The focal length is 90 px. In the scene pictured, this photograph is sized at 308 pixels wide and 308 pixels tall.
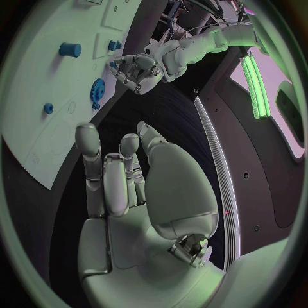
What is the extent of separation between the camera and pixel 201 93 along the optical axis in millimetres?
2547

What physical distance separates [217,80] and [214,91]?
0.376 m

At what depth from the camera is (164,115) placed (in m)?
1.350

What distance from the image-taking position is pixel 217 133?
1.706 meters

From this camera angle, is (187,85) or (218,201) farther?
(187,85)

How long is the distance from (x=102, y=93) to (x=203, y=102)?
3088mm

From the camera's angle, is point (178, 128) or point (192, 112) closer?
point (178, 128)

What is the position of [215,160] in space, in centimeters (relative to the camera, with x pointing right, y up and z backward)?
(144.9, -13.3, -164.7)

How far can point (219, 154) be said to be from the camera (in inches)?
61.48

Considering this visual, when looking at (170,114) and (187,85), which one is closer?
(170,114)

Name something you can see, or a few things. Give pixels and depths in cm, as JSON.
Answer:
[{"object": "gear", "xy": [97, 90], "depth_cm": 19.7}]

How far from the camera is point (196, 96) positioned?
107.30 inches

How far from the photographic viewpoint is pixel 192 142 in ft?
4.847

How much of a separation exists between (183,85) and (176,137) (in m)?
2.211

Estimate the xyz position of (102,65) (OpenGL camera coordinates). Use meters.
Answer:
(-0.141, 0.203, -0.173)

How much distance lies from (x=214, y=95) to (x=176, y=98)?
123.6 centimetres

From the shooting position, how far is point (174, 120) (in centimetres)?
146.3

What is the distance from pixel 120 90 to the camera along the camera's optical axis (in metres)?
0.462
